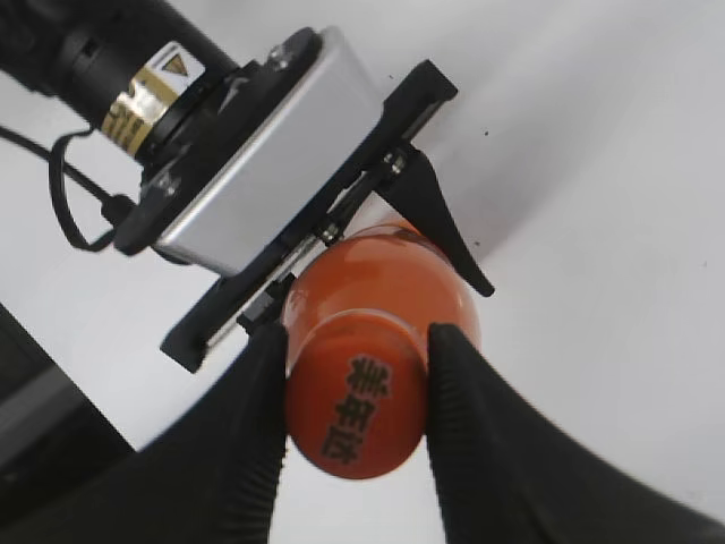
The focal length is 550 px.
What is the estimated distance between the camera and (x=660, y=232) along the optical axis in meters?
0.326

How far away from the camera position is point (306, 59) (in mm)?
139

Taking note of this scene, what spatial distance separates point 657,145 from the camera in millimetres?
324

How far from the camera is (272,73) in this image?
143 millimetres

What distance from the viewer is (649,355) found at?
1.081 ft

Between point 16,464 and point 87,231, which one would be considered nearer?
point 87,231

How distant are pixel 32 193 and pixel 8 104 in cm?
5.8

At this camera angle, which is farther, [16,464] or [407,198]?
[16,464]

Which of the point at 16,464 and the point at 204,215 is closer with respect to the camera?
the point at 204,215

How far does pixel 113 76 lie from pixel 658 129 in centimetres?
28.8

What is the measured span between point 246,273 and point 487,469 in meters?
0.155

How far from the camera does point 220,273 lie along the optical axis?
0.150 meters

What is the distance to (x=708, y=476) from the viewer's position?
329 millimetres

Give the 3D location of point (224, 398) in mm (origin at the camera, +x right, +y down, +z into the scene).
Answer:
(-22, 23, 88)

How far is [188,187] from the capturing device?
0.139 metres

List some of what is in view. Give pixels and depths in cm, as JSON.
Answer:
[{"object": "cap", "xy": [357, 396], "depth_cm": 10.2}]

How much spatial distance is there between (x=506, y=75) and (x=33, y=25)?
0.799 ft

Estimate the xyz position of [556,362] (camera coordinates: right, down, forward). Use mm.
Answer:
(115, 66, 334)
